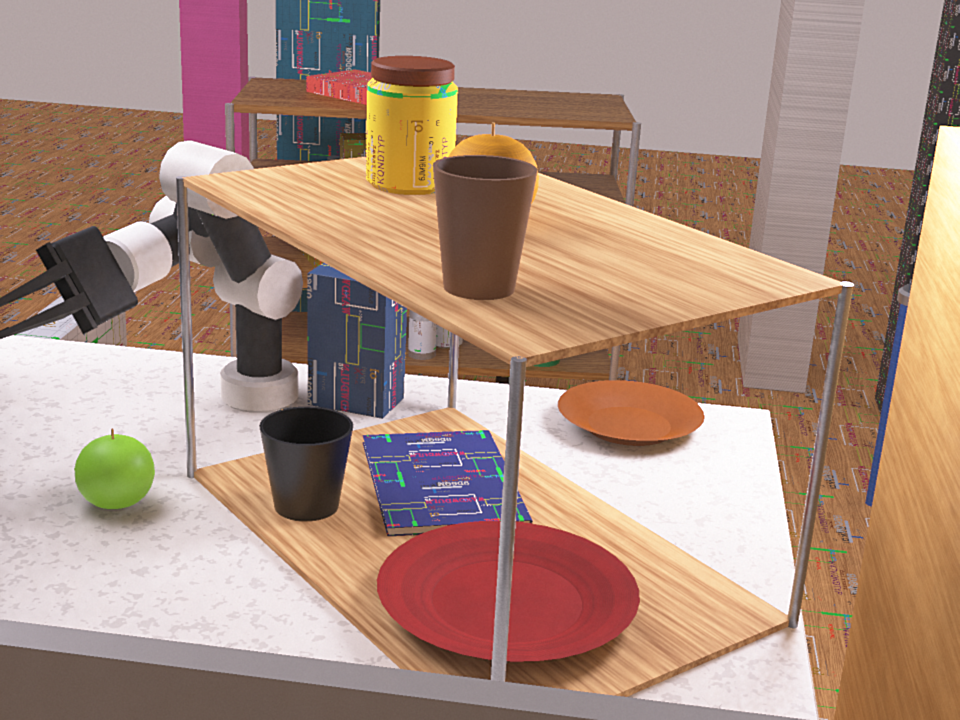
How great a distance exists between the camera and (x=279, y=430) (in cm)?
120.8

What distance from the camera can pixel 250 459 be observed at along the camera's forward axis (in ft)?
4.245

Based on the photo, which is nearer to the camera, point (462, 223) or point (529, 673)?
point (462, 223)

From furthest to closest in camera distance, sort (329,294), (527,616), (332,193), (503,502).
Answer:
(329,294), (332,193), (527,616), (503,502)

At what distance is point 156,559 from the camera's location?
44.25 inches

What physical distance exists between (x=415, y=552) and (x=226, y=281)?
41.8 centimetres

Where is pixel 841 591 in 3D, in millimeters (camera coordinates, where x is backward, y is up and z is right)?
(-2378, -417, 651)

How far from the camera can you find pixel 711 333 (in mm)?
3596

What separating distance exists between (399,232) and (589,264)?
0.514 ft

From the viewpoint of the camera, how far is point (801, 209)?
10.057ft

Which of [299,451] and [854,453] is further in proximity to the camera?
[854,453]

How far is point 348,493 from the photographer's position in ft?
4.062

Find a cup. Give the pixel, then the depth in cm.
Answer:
(482, 222), 86.8 cm

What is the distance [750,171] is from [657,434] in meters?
4.193

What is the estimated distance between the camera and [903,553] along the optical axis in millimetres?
1337

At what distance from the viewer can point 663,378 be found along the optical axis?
327.8 cm

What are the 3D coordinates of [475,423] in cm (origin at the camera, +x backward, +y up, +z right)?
(-139.8, -6.7, -0.5)

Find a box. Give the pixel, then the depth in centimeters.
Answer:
(353, 345), 139.3 centimeters

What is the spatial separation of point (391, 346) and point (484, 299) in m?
0.514
